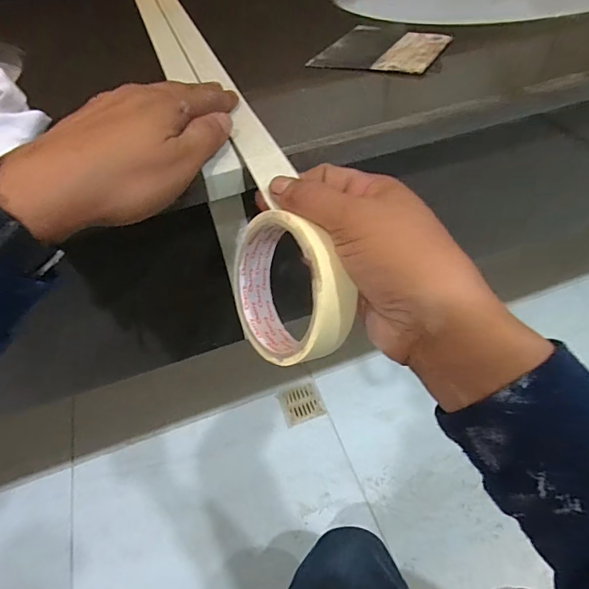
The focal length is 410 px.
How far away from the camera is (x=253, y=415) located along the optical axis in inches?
40.33

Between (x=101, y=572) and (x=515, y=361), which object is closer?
(x=515, y=361)

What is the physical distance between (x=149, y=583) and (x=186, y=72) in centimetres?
90.7

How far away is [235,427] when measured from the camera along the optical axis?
3.318ft

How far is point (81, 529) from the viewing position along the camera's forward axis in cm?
87.9

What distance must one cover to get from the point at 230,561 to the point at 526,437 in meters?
0.832

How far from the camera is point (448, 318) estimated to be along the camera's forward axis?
6.95 inches

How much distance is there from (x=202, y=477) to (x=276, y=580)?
0.267m

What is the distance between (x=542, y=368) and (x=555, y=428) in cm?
2.5

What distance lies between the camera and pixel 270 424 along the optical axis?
3.307 feet

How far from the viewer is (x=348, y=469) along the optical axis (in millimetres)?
920

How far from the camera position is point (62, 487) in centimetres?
94.1

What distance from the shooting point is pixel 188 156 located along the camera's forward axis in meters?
0.236

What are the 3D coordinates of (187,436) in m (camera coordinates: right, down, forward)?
(-0.266, 0.355, 1.014)

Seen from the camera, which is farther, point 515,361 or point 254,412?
point 254,412

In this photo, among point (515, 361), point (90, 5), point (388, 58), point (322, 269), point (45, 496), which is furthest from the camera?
point (45, 496)

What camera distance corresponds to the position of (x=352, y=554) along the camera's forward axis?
0.587 m

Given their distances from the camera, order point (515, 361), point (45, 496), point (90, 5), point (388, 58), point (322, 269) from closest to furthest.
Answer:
point (515, 361)
point (322, 269)
point (388, 58)
point (90, 5)
point (45, 496)

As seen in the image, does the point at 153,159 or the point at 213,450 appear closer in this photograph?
the point at 153,159

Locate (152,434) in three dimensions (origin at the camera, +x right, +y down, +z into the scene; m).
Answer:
(-0.362, 0.357, 1.035)

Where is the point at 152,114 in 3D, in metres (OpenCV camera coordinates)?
(-0.080, -0.101, 0.229)

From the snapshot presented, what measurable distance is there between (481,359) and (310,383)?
906 mm

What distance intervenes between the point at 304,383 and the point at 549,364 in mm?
915
